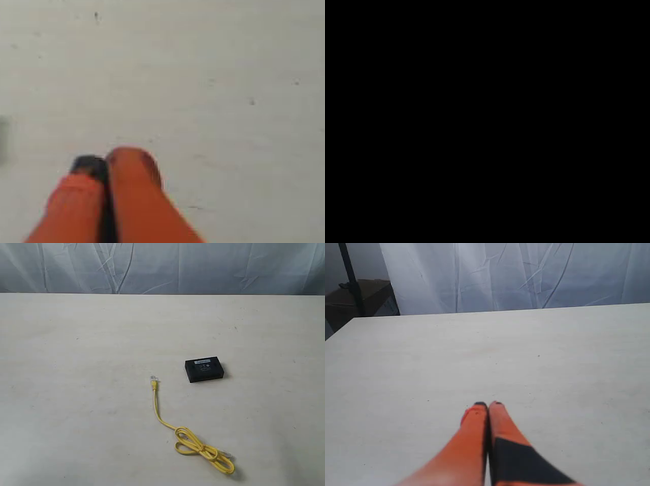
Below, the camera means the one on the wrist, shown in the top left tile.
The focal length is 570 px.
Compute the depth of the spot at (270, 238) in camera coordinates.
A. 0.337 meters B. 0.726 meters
A
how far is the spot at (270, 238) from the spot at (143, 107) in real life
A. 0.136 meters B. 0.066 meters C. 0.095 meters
A
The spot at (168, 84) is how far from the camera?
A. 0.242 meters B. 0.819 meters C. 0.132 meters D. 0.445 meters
D
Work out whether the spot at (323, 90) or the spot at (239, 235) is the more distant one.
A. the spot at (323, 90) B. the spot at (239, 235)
A
